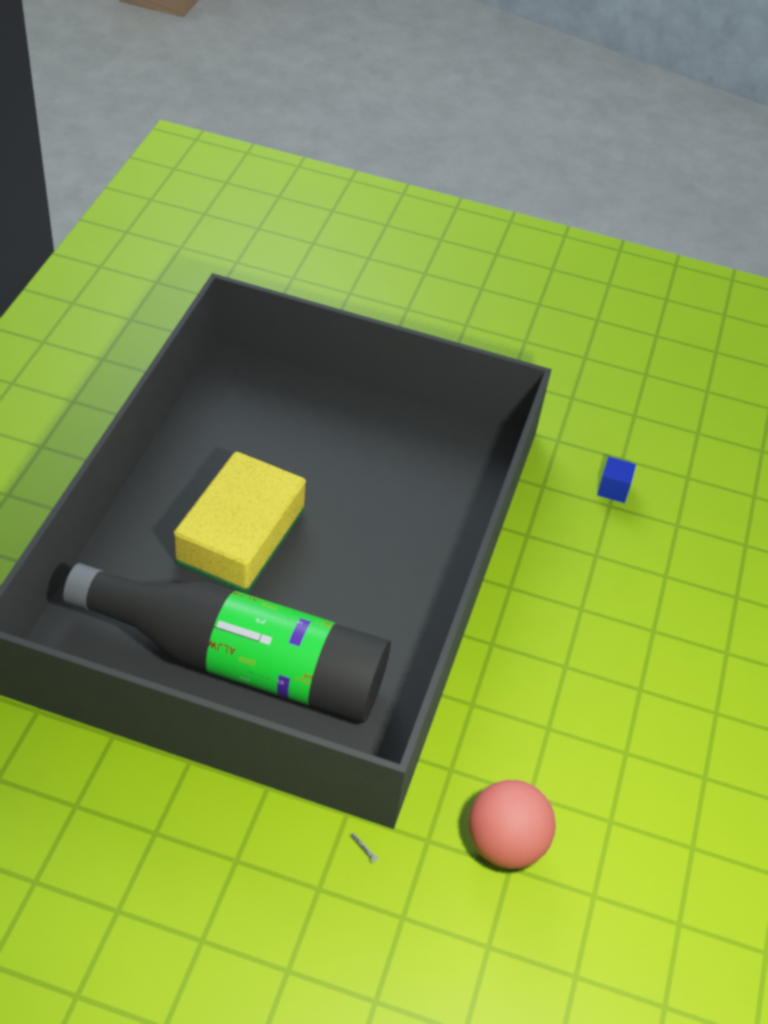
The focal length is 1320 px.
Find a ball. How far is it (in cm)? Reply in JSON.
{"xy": [512, 824], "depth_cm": 83.2}
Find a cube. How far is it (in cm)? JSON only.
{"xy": [616, 479], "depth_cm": 107.7}
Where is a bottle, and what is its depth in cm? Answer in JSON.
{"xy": [244, 639], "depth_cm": 90.1}
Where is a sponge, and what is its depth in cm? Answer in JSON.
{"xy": [239, 522], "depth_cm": 99.0}
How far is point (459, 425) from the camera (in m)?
1.132
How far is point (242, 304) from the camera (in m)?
1.133
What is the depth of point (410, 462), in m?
1.098
